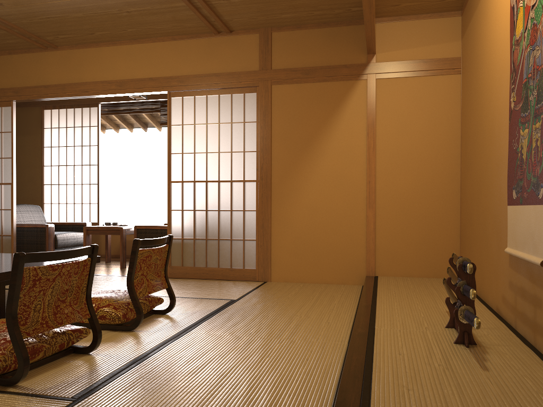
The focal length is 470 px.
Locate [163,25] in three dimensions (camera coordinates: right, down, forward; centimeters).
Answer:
(-105, -182, 456)

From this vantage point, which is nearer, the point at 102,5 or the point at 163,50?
the point at 102,5

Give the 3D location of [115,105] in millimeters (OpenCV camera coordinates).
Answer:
(-2301, -1593, 6950)

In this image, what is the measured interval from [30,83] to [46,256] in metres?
4.03

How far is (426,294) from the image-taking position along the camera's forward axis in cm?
345

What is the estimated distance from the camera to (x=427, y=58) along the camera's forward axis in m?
4.28

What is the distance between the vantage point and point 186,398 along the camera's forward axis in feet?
5.87

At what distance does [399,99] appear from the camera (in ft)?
14.2

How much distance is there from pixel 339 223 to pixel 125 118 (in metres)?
5.41

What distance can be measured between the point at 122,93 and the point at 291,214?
7.32ft

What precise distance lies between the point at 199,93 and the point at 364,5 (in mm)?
2059

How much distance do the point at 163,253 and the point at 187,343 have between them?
759 millimetres

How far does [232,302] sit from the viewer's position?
3.60 metres

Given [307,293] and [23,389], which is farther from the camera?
[307,293]

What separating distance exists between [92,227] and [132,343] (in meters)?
3.54

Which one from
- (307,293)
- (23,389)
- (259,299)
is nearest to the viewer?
(23,389)

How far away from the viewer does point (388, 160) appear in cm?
437

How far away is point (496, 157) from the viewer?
2.91 metres

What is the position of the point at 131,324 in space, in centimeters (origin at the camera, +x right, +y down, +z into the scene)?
(-82, 65, 275)

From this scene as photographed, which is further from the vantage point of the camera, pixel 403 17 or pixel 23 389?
pixel 403 17

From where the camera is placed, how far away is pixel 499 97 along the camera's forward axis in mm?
2837

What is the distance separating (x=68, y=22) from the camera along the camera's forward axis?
4498 millimetres

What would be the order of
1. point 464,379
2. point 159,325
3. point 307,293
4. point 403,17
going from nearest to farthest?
point 464,379 < point 159,325 < point 307,293 < point 403,17
